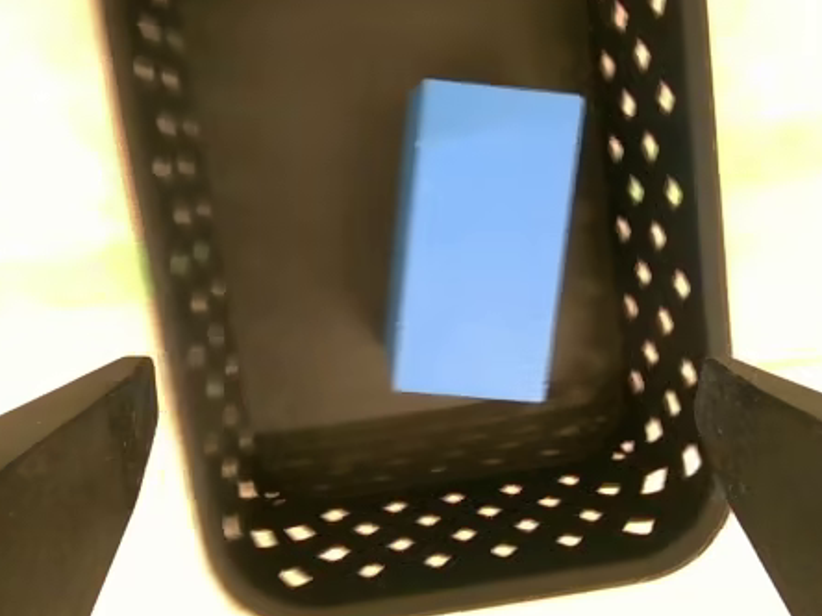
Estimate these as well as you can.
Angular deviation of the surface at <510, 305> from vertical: 89 degrees
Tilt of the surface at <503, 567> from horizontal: 86 degrees
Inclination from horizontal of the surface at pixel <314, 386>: 0 degrees
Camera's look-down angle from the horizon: 76 degrees
